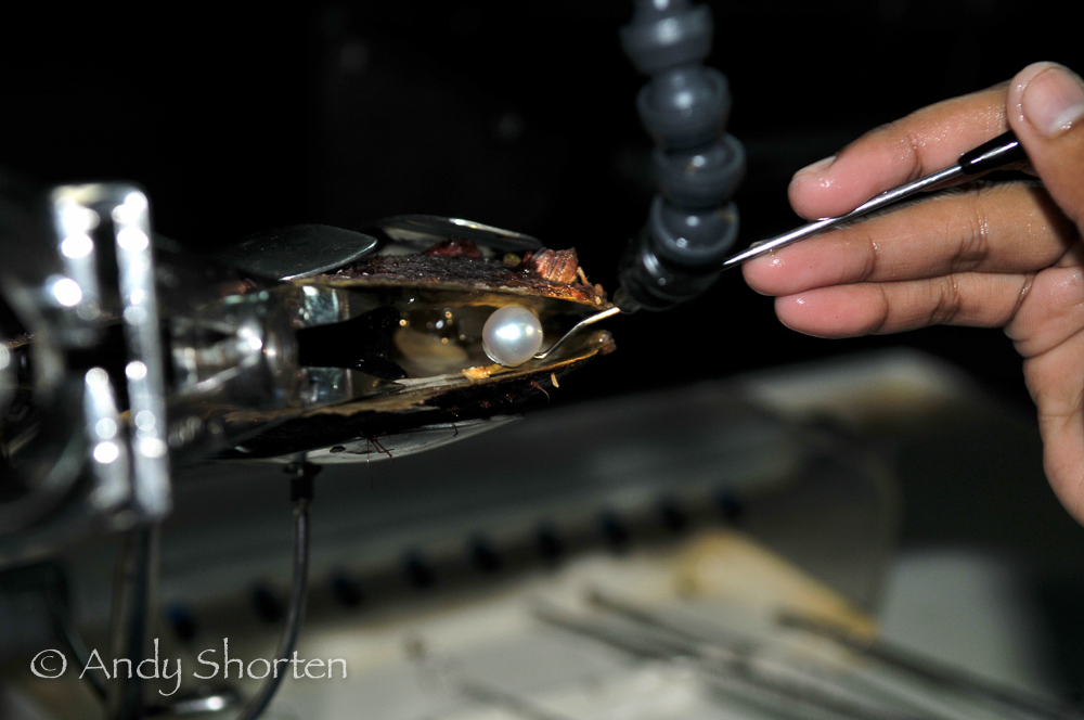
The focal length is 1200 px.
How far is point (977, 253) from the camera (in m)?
0.332
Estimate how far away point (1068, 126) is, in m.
0.266
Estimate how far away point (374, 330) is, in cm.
26.2
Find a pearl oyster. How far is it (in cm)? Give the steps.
Location: (423, 339)
Edge pixels: (224, 453), (576, 265)
Size in the image = sqrt((576 - 224)**2 + (453 - 265)**2) = 399 px
Real size ~ 8.5 cm
Depth = focal length * real size / size in the image = 1200 * 8.5 / 399 = 25.6 cm
